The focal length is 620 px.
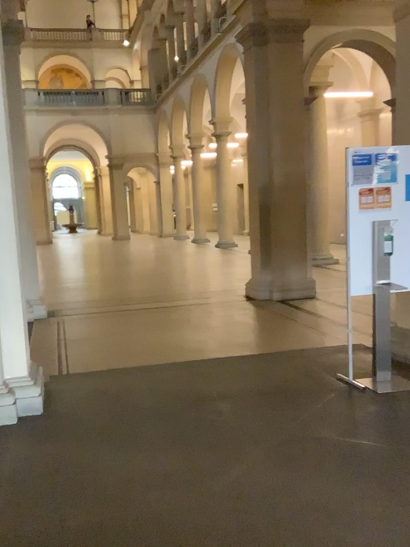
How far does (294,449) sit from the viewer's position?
12.6 ft

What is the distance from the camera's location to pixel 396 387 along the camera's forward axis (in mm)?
4883

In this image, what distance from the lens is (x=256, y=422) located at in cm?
433

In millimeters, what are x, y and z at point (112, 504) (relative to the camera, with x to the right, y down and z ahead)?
(-478, 1195, 3197)

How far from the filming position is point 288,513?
9.99 ft

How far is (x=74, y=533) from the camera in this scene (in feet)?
9.56

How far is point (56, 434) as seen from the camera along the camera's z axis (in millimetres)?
4254

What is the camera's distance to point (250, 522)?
298 centimetres

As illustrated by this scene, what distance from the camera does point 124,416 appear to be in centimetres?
457

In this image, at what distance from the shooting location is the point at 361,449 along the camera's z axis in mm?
3779
